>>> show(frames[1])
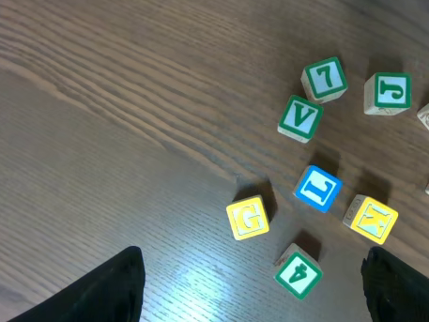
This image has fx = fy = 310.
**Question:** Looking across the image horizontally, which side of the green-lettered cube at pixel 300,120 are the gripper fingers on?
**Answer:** left

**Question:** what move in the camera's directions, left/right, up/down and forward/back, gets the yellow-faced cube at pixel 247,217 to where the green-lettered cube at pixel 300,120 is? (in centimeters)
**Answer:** 4.4 centimetres right, 8.1 centimetres up and 0.2 centimetres forward

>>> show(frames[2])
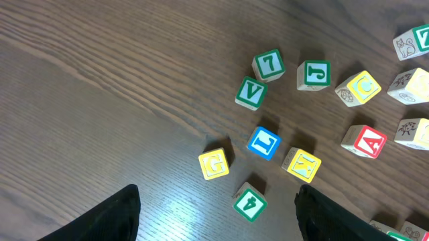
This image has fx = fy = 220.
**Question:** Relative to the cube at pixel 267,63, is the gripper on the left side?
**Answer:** yes

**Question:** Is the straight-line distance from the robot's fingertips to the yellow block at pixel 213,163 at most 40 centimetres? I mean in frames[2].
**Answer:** yes

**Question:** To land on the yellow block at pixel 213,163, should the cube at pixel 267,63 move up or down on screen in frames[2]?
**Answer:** down

